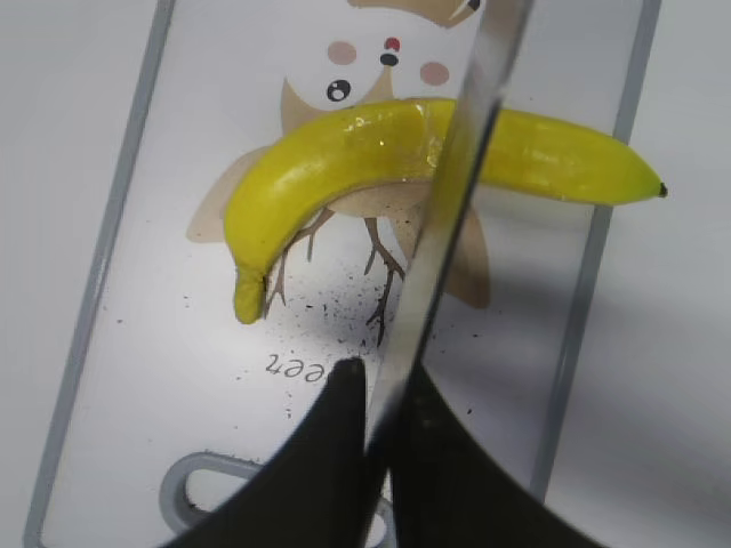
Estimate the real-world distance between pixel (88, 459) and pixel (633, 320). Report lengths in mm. 254 millimetres
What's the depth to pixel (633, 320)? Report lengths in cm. 25.6 centimetres
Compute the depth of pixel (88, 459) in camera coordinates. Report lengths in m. 0.255 metres
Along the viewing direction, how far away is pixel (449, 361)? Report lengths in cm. 25.1 centimetres
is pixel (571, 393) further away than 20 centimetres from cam yes
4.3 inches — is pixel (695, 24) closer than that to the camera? no
